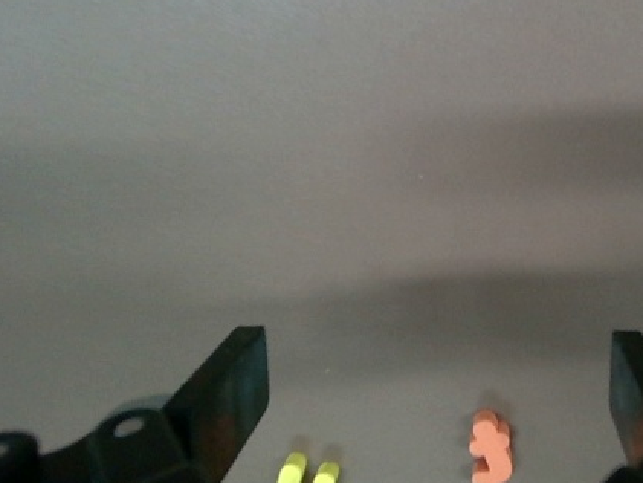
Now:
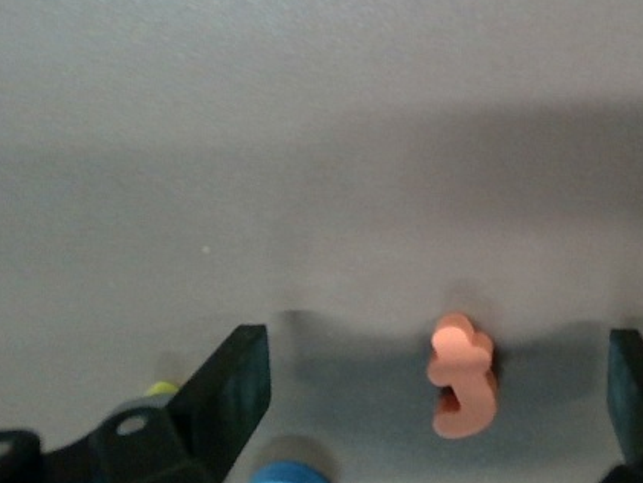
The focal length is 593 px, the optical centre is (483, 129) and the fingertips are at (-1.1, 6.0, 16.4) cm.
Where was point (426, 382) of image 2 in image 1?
[466, 451]
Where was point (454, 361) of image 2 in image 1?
[486, 441]
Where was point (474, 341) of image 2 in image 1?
[498, 428]
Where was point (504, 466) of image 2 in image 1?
out of view
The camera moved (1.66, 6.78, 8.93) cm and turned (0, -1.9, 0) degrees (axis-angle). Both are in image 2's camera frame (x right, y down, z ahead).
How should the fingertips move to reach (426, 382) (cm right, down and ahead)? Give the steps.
In image 1: (466, 451)
Lens distortion: small
Without the rotation = (466, 451) rotated by (0, 1.9, 0) degrees = (486, 451)
Parallax in y = 451 - 382 = 69 px
Pixels from centre = 451 - 129 = 322 px
Depth = (focal length * move down - pixels from centre * move ahead) / parallax = (593 * 6.78 - 322 * 8.93) / 69 = (4020.54 - 2875.46) / 69 = 1145.08 / 69 = 16.6 cm
Right of the camera = (x - centre x) * depth / focal length = (426 - 483) * 16.6 / 593 = -1.6 cm
Down from the camera = (y - centre y) * depth / focal length = (382 - 129) * 16.6 / 593 = 7.1 cm
Offset = (right, down, depth) - fingertips = (-1.6, 7.1, 16.6) - (-1.1, 6.0, 16.4) = (-0.5, 1.1, 0.2) cm
Would the fingertips close on that exact spot? maybe
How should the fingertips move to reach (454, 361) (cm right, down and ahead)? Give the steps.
In image 1: (486, 441)
Lens distortion: small
Without the rotation = (486, 441) rotated by (0, 1.9, 0) degrees = (506, 441)
Parallax in y = 441 - 361 = 80 px
Pixels from centre = 441 - 129 = 312 px
Depth = (focal length * move down - pixels from centre * move ahead) / parallax = (593 * 6.78 - 312 * 8.93) / 80 = (4020.54 - 2786.16) / 80 = 1234.38 / 80 = 15.4 cm
Right of the camera = (x - centre x) * depth / focal length = (454 - 483) * 15.4 / 593 = -0.8 cm
Down from the camera = (y - centre y) * depth / focal length = (361 - 129) * 15.4 / 593 = 6.0 cm
Offset = (right, down, depth) - fingertips = (-0.8, 6.0, 15.4) - (-1.1, 6.0, 16.4) = (0.3, 0.0, -1.0) cm
Would the fingertips close on that exact spot? yes
